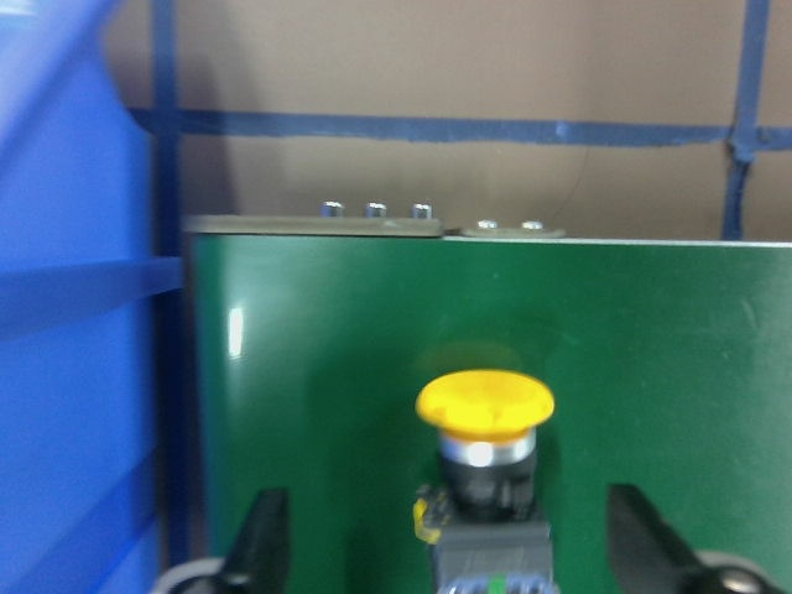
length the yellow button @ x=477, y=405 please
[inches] About 1.6 in
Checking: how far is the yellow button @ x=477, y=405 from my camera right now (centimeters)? About 16.6 cm
